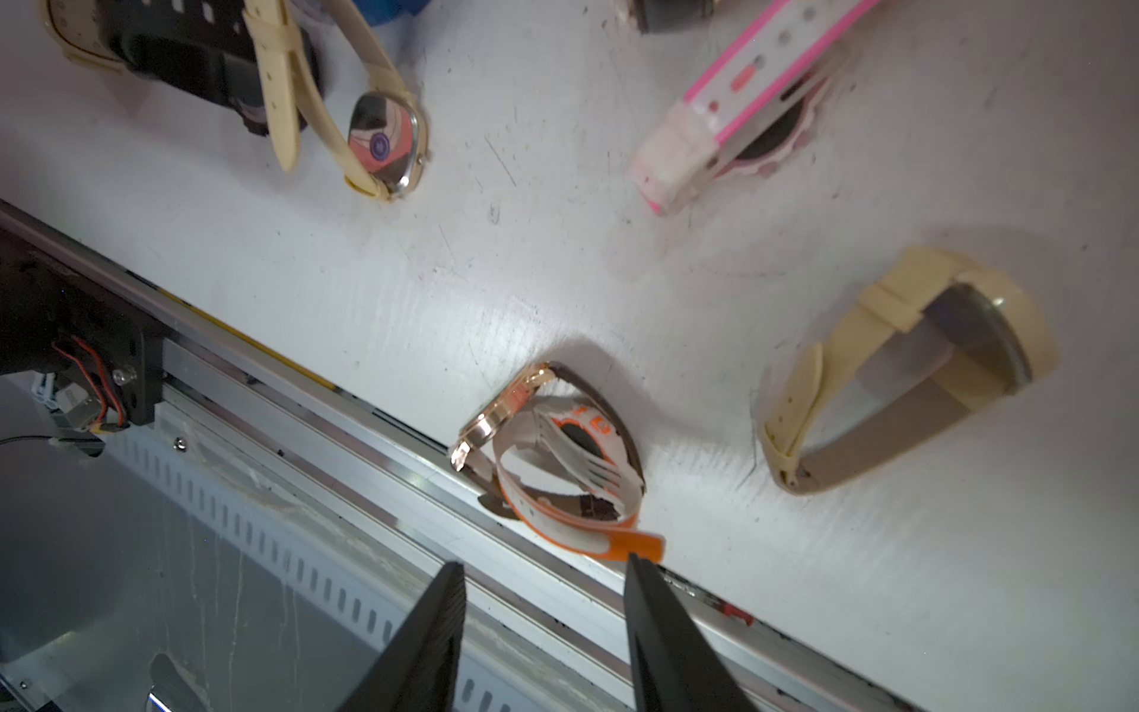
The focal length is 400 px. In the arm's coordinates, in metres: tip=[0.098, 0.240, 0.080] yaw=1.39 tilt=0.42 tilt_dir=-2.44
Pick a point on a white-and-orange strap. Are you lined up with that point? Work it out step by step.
White-and-orange strap: at (556, 456)
Spot straight below the gripper: (602, 478)
Error right in the picture ~ -0.018 m
Error up in the picture ~ 0.004 m
Picture right, in the arm's axes = (cos(yaw), sin(yaw)) = (cos(1.39), sin(1.39)) = (0.180, 0.984)
Picture up, in the arm's axes = (-sin(yaw), cos(yaw)) = (-0.984, 0.180)
Move = error right * picture right + error up * picture up = -0.018 * (0.180, 0.984) + 0.004 * (-0.984, 0.180) = (-0.007, -0.017) m
New position = tip + move = (0.098, 0.240) + (-0.007, -0.017) = (0.091, 0.223) m
Distance to move = sqrt((-0.007)**2 + (-0.017)**2) = 0.018 m
Lined up (within 0.02 m)? 0.018 < 0.02, so yes
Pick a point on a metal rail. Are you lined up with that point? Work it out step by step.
Metal rail: at (308, 400)
Spot straight below the gripper: (602, 478)
Error right in the picture ~ -0.167 m
Error up in the picture ~ 0.003 m
Picture right, in the arm's axes = (cos(yaw), sin(yaw)) = (cos(1.39), sin(1.39)) = (0.180, 0.984)
Picture up, in the arm's axes = (-sin(yaw), cos(yaw)) = (-0.984, 0.180)
Move = error right * picture right + error up * picture up = -0.167 * (0.180, 0.984) + 0.003 * (-0.984, 0.180) = (-0.033, -0.164) m
New position = tip + move = (0.098, 0.240) + (-0.033, -0.164) = (0.065, 0.076) m
Distance to move = sqrt((-0.033)**2 + (-0.164)**2) = 0.167 m
Lined up (within 0.02 m)? 0.167 >= 0.02, so no
